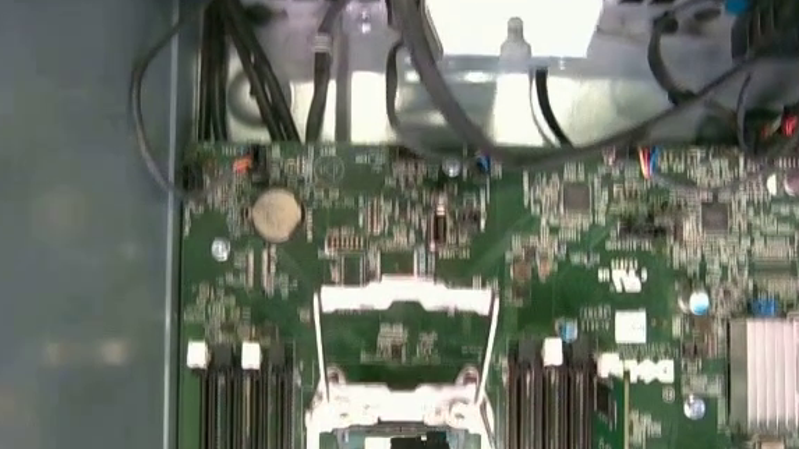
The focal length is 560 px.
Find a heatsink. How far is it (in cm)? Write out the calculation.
Location: (785, 359)
Edge pixels: (784, 320), (784, 428)
Apparent size = 428 - 320 = 108 px
Real size ≈ 4.3 cm
Depth = focal length * real size / apparent size = 560 * 4.3 / 108 = 22.3 cm
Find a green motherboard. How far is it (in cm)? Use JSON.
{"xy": [603, 326], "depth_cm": 22.7}
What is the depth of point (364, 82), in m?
0.244
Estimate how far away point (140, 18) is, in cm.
19.3
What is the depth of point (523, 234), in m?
0.228
